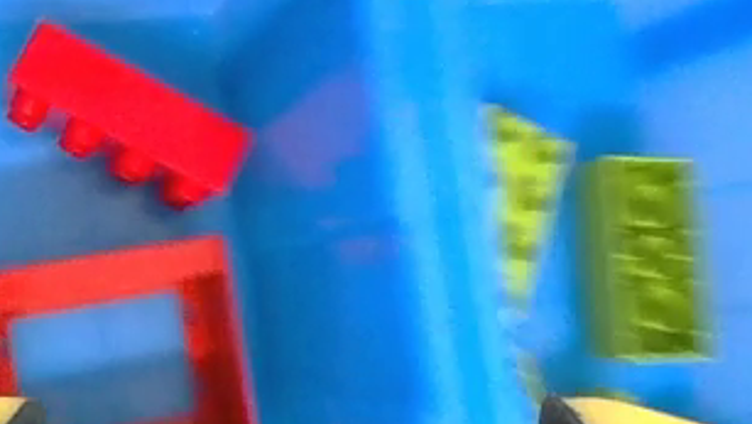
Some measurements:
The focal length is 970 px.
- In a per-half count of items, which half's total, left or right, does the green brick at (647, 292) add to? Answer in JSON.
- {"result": "right"}
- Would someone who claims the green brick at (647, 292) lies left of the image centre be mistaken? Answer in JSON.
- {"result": "yes"}
